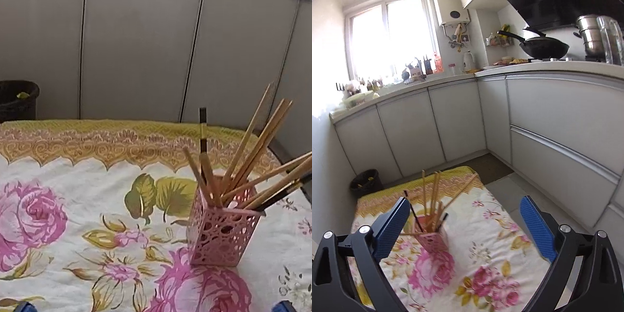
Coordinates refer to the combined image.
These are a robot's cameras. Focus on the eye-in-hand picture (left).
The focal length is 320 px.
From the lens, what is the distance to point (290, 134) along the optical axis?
123.0 centimetres

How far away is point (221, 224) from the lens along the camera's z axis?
367mm

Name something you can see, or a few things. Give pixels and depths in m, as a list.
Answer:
- pink perforated holder [223, 232]: 0.376 m

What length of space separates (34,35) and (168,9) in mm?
470

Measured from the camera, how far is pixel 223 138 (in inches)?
27.92

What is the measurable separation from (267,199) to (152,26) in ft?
2.968

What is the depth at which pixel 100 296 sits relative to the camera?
34.2cm

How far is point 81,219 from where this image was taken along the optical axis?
44.6 cm

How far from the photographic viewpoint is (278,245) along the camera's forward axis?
0.453 m

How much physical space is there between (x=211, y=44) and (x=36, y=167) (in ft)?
2.864

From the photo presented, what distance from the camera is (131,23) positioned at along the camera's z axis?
3.480 feet

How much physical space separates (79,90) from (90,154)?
2.091ft

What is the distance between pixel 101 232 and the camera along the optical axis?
432 mm

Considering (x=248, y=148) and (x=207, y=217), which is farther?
(x=248, y=148)

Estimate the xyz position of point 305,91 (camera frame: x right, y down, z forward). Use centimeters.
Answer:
(56.6, -27.0, 112.5)

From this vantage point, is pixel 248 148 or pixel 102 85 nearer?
pixel 248 148

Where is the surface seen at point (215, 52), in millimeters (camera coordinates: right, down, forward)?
(225, -409, 1177)

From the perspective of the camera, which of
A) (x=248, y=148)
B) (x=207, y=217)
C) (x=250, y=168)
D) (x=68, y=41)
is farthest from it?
(x=68, y=41)
